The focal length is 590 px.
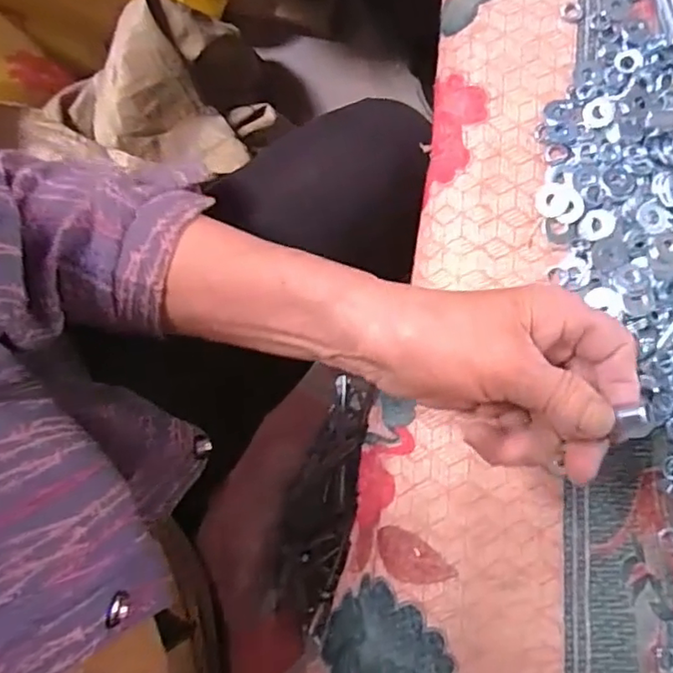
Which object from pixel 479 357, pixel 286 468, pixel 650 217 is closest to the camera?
pixel 479 357

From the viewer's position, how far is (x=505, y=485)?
315mm

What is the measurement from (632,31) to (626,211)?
11.9 centimetres

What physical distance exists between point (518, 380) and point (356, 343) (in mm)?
73

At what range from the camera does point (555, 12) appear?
33.1cm

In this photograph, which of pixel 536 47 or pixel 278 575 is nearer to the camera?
pixel 536 47

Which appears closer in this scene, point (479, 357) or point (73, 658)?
point (479, 357)

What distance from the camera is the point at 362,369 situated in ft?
0.93

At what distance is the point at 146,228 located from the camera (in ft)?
1.01

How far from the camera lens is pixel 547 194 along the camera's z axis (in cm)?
31.9

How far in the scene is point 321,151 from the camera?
38.0cm

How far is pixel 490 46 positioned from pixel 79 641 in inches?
14.15

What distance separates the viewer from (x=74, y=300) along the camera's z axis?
33.8 centimetres

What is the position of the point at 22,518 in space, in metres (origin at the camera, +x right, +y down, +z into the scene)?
(-0.121, 0.071, 0.281)

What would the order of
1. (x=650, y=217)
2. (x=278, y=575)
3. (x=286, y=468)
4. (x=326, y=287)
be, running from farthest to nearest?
(x=278, y=575)
(x=286, y=468)
(x=650, y=217)
(x=326, y=287)

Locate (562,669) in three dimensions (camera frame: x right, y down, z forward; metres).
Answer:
(0.118, 0.168, 0.301)

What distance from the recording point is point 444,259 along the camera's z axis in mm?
334

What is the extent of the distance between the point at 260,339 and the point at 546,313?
0.468ft

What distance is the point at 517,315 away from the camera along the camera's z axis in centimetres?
24.7

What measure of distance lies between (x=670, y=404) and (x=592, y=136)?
160 mm

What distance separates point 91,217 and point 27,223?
3.0 cm

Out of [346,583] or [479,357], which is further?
[346,583]

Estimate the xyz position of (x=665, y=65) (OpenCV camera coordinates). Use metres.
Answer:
(0.196, -0.162, 0.310)
